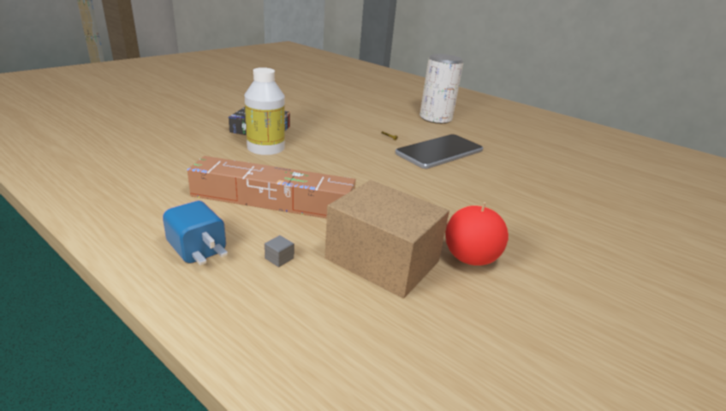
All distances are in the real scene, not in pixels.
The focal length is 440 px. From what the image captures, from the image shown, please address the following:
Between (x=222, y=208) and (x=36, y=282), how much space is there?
154.2 cm

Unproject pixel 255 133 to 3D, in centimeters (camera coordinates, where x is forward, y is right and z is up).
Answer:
(66.4, -16.2, 10.9)

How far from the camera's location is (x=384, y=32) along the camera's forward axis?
1.969 m

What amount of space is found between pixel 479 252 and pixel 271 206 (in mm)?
252

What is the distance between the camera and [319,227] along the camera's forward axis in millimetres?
518

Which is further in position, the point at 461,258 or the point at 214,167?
the point at 214,167

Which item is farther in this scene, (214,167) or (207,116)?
(207,116)

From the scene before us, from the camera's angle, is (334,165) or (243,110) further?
(243,110)

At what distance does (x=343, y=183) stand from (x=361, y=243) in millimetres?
128

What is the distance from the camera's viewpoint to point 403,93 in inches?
40.85

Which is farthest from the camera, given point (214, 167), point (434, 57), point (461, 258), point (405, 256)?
point (434, 57)

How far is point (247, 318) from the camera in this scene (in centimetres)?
38.5

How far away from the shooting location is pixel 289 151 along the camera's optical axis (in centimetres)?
69.9

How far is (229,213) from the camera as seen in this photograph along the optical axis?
52.7 centimetres

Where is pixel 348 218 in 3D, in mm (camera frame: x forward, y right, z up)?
(424, -14, -13)

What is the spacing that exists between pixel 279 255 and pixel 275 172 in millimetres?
142

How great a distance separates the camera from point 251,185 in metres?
0.530

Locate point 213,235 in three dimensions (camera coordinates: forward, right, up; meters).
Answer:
(0.443, -0.150, -0.031)

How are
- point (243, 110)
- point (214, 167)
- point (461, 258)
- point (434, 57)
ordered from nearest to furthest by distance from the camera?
point (461, 258), point (214, 167), point (243, 110), point (434, 57)

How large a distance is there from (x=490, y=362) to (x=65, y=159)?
605mm

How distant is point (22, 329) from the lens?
144.9 cm

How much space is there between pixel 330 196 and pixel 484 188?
0.250 m

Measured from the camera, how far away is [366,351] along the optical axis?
0.365 m
